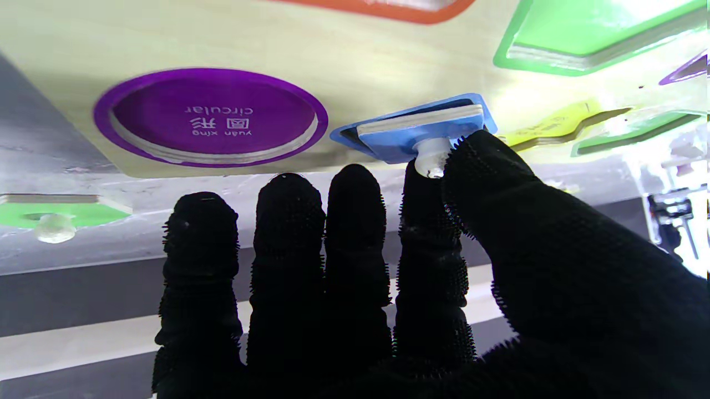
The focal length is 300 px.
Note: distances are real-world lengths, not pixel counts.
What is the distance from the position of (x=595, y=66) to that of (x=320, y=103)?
0.064 meters

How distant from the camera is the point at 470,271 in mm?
561

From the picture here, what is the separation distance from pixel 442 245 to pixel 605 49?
6.7cm

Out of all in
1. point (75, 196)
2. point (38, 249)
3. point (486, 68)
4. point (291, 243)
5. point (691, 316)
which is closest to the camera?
point (691, 316)

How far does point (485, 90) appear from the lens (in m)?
0.073

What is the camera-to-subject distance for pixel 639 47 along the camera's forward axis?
0.211ft

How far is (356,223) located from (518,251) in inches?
1.97

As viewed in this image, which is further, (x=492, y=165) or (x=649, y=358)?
(x=492, y=165)

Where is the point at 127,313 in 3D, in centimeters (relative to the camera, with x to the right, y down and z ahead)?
(-24.3, 12.1, 32.8)

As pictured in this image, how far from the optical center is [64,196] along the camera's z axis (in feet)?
0.359

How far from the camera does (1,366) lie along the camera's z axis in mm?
274

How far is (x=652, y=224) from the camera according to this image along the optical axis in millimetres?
781

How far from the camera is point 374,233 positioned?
103mm

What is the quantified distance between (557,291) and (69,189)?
0.146 m

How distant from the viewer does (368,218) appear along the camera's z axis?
101 mm

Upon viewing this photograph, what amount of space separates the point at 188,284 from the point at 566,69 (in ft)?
0.398

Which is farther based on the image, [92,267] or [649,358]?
[92,267]

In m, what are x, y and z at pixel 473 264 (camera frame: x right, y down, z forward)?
(0.231, 0.114, 0.568)

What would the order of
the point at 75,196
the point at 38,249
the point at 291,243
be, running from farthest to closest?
the point at 38,249 > the point at 75,196 > the point at 291,243

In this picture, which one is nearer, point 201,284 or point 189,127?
point 189,127

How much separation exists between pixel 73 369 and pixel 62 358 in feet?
0.050

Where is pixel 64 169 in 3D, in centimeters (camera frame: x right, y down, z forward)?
(-8.5, -1.0, 8.9)

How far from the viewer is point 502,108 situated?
0.084 m
